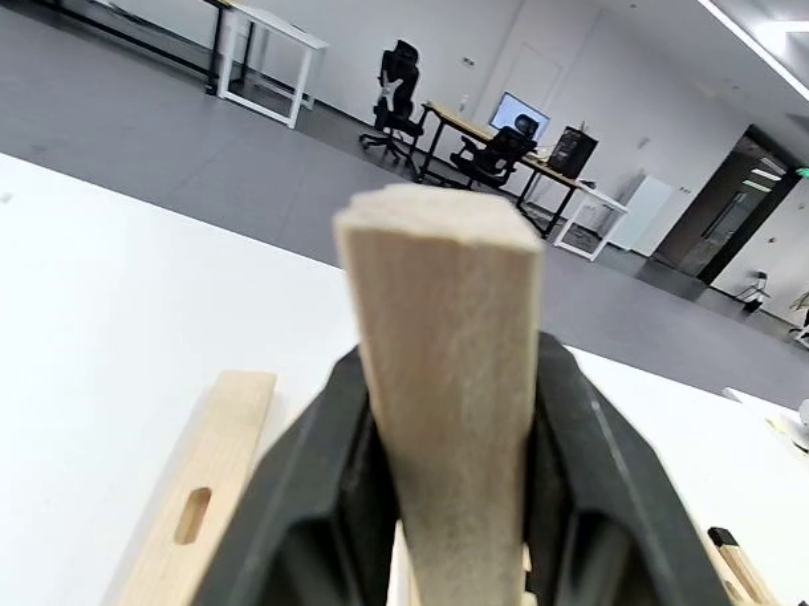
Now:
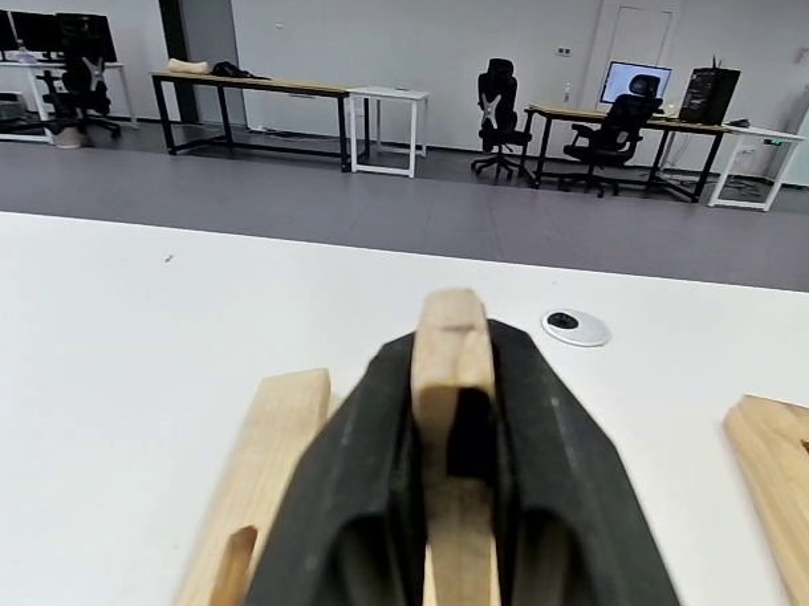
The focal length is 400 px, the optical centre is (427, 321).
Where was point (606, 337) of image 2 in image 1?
hidden
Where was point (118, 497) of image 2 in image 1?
out of view
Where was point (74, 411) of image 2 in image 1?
out of view
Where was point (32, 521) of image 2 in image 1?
out of view
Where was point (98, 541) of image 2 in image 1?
out of view
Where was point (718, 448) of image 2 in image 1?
hidden
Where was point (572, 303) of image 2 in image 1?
hidden
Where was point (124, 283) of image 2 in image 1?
out of view
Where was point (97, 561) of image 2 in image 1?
out of view
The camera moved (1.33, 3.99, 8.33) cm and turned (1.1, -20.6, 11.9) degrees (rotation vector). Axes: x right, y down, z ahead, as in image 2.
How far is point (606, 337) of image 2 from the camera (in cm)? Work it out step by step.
Same point in image 1: hidden, so can't triangulate
Depth ≈ 33.0 cm
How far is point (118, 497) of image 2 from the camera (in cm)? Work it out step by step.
Same point in image 1: out of view, so can't triangulate
Depth ≈ 18.1 cm
